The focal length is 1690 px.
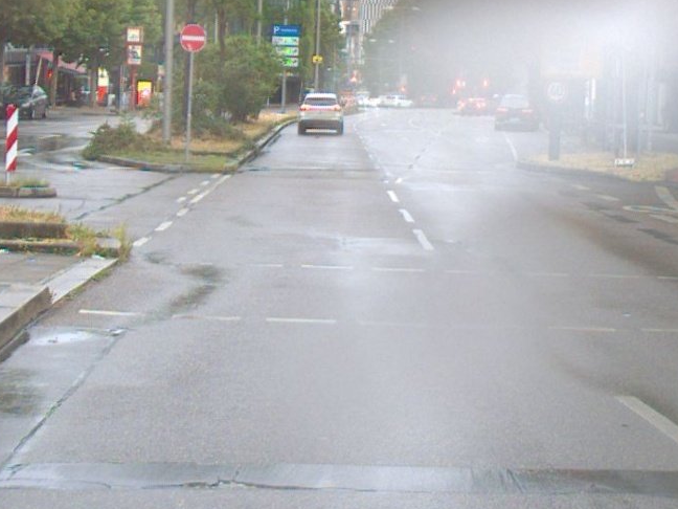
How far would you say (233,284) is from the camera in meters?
14.8

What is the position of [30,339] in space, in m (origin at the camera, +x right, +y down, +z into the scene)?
(-2.06, 0.54, 11.46)

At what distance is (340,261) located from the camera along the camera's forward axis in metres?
17.1

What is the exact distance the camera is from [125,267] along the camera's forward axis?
16.0 meters

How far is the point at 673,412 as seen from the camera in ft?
29.8

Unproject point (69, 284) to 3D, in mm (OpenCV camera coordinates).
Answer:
(-2221, 231, 14046)

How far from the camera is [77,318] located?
12097 millimetres

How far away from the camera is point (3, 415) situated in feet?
28.0

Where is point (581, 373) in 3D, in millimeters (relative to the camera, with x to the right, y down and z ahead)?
(1470, 683, 10296)

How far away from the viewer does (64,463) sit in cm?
759

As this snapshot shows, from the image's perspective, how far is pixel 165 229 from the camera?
2102 cm

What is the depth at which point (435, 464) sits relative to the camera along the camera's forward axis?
7753 mm

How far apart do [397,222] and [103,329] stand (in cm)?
1183

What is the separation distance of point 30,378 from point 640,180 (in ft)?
91.7
